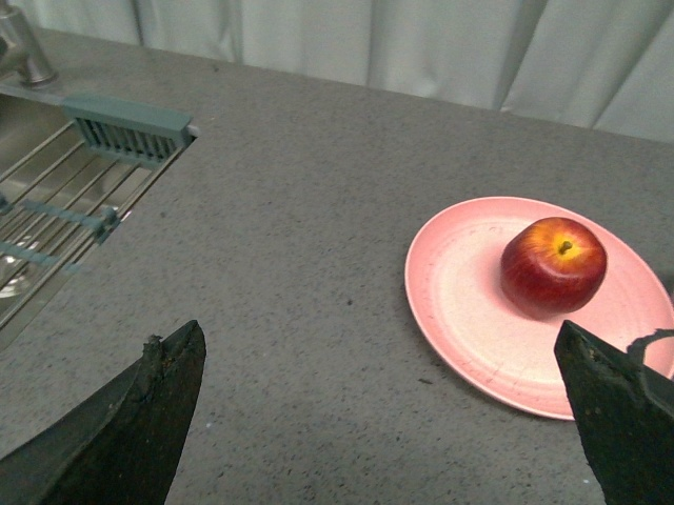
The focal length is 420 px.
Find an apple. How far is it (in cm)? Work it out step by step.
Position in the image: (553, 265)
Edge pixels: (515, 305), (589, 230)
Span in the image = √((589 - 515)² + (305 - 230)²) = 105 px
Actual span ≈ 8.3 cm
Depth = focal length · actual span / span in the image = 420 · 8.3 / 105 = 33.2 cm
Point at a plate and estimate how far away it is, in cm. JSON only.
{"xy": [495, 346], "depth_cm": 35.0}
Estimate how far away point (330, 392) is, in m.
0.33
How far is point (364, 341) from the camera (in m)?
0.36
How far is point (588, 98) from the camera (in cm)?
56.0
